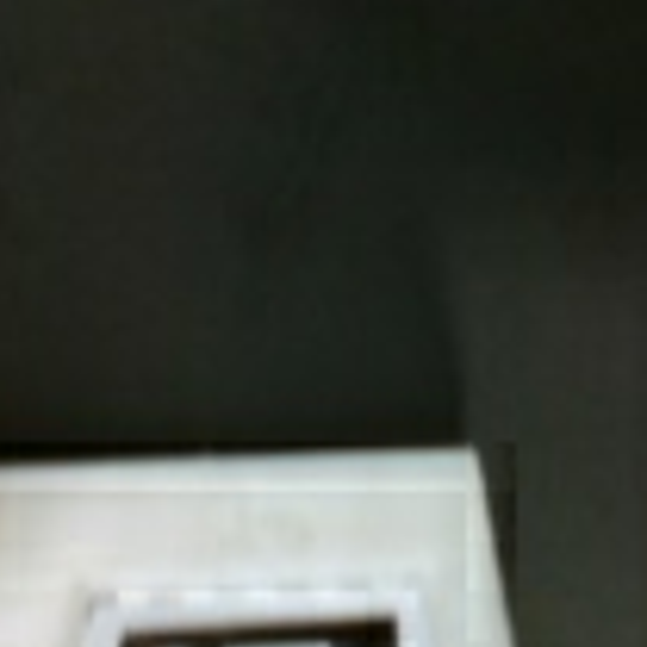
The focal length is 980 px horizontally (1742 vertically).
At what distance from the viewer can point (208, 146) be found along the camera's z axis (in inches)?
3.30

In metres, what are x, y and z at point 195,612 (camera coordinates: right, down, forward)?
(-0.009, 0.012, 0.073)

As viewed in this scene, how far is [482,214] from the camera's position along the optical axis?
0.085 metres

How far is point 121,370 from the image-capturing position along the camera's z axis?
3.47 inches

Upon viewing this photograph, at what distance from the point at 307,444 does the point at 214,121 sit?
1.8 cm

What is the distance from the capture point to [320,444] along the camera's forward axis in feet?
0.293

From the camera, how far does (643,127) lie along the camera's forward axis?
3.26 inches

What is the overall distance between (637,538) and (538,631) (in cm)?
1.1

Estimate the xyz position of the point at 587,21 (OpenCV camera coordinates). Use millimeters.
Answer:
(22, -14, 81)

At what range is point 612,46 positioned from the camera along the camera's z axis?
0.267ft

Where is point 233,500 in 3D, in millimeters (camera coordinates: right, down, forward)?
(-8, 9, 84)

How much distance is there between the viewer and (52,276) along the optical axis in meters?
0.086

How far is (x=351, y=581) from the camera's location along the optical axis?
0.075m

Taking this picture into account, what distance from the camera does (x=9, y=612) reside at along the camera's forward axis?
0.074 m

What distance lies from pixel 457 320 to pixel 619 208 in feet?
0.049

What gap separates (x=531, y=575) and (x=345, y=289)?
24 mm
